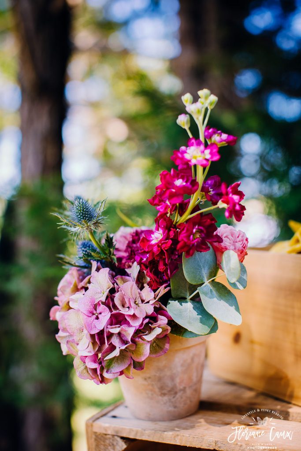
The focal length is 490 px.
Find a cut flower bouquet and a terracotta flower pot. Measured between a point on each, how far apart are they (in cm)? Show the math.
Cut flower bouquet: pixel (154, 263), depth ~ 58.6 cm
Terracotta flower pot: pixel (167, 382), depth ~ 61.2 cm
Difference across the image ~ 15.2 cm
Depth difference = 61.2 - 58.6 = 2.6 cm
Total distance = sqrt(difference across the image**2 + depth difference**2) = sqrt(15.2**2 + 2.6**2) = 15.4 cm
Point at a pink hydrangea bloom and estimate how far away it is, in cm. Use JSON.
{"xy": [112, 325], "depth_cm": 56.7}
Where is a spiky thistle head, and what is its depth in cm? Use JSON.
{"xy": [81, 217], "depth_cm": 58.3}
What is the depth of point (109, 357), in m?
0.557
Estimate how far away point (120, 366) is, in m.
0.563
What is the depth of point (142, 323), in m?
0.570
